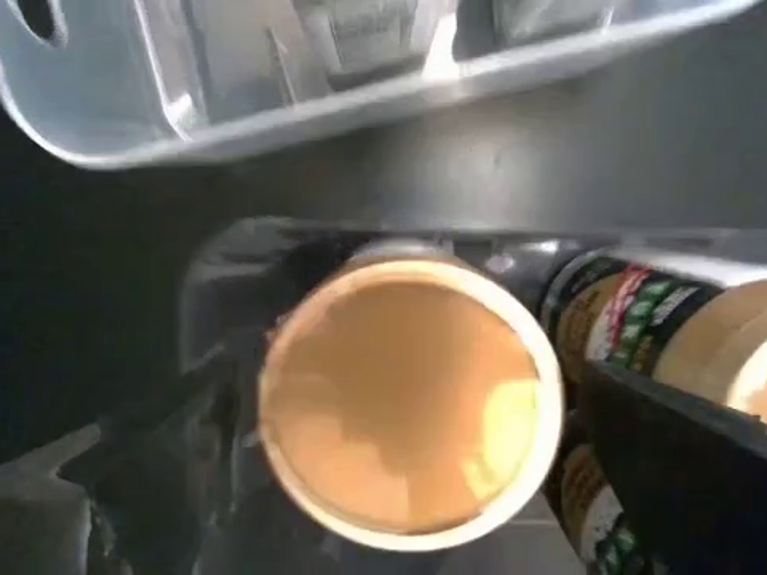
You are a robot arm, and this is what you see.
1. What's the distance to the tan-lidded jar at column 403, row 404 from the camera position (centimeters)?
9.5 cm
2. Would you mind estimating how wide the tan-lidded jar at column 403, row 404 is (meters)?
0.055 m
